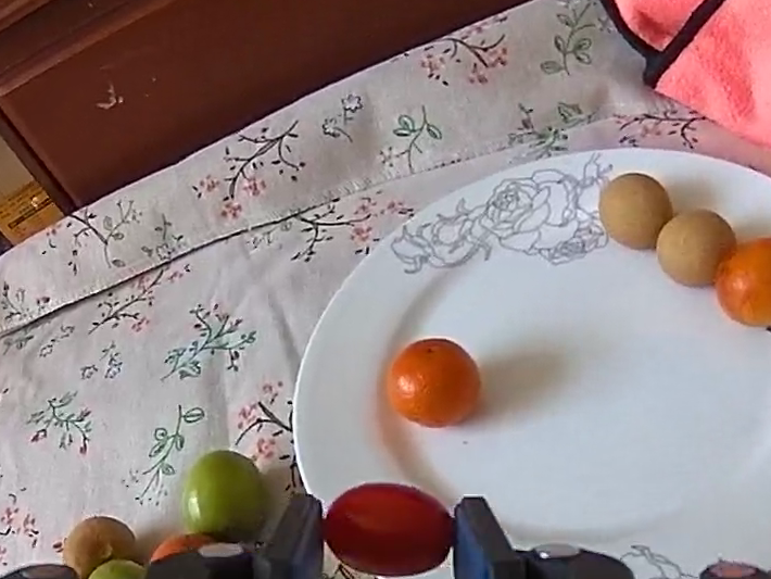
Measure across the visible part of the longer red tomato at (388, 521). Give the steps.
Actual span ≈ 1.6 cm
Endpoints: (388, 483), (388, 577)
Span in the image = 577 − 483 = 94 px
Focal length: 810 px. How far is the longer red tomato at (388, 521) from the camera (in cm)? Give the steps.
Depth = focal length × actual span ÷ span in the image = 810 × 1.6 ÷ 94 = 13.8 cm
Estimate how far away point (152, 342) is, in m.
0.374
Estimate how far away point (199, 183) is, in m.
0.395
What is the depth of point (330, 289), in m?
0.345
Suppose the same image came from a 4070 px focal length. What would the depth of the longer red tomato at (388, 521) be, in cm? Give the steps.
Depth = focal length × actual span ÷ span in the image = 4070 × 1.6 ÷ 94 = 69.3 cm
